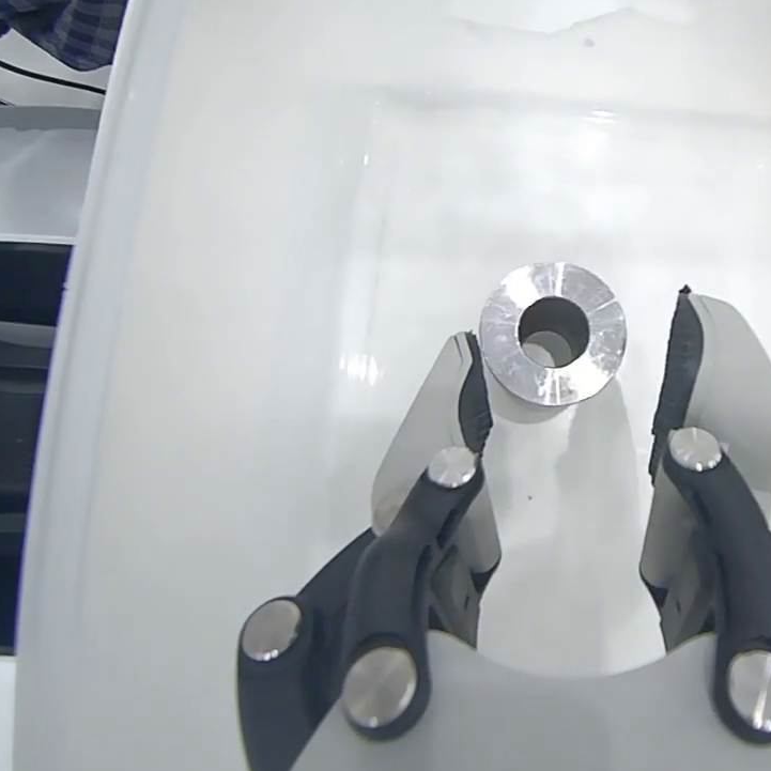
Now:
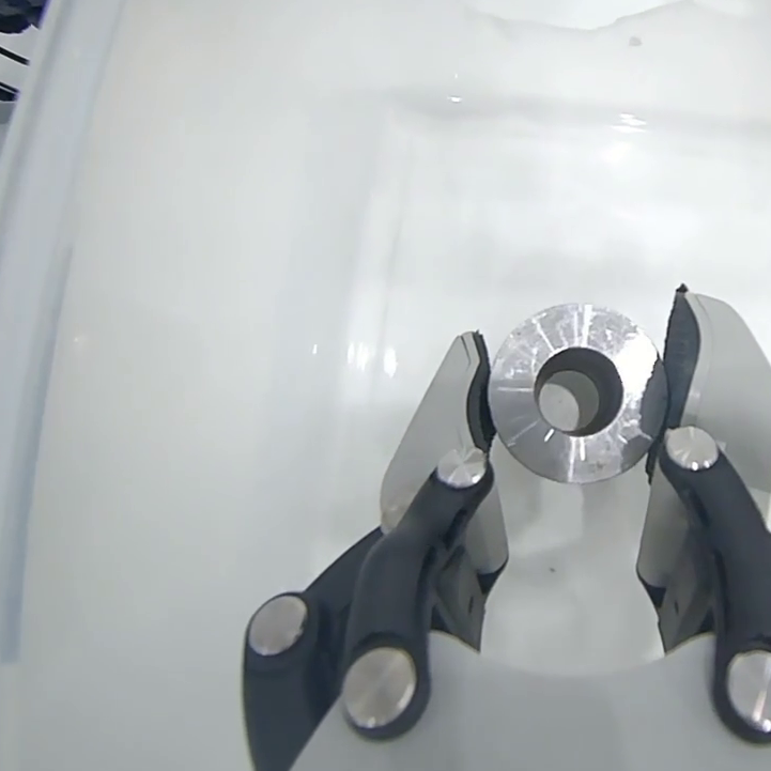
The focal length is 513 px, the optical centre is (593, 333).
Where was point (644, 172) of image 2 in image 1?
[601, 156]
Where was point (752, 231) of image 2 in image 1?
[696, 206]
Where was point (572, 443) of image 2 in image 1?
[544, 370]
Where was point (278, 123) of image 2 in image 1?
[283, 112]
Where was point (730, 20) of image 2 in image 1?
[668, 24]
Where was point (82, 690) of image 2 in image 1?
[144, 565]
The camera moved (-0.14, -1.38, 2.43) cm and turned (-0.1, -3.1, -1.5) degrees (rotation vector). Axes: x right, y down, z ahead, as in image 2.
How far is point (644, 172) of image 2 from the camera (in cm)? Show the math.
Match in image 1: (601, 156)
Lens distortion: small
Corrected for the turn = (601, 156) rotated by (0.1, 3.1, 1.5) degrees = (633, 155)
Disparity in y = 155 − 172 = -17 px
Pixels from centre = 155 − 333 = -178 px
Depth = (focal length × move down − pixels from centre × move ahead) / disparity = (513 × (-1.38) − (-178) × 2.43) / (-17) = (-707.94 − (-432.54)) / (-17) = -275.4 / (-17) = 16.2 cm
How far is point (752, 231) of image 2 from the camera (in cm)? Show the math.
Match in image 1: (696, 206)
Lens distortion: small
Corrected for the turn = (696, 206) rotated by (0.1, 3.1, 1.5) degrees = (729, 207)
Disparity in y = 207 − 231 = -24 px
Pixels from centre = 207 − 333 = -126 px
Depth = (focal length × move down − pixels from centre × move ahead) / disparity = (513 × (-1.38) − (-126) × 2.43) / (-24) = (-707.94 − (-306.18)) / (-24) = -401.76 / (-24) = 16.7 cm
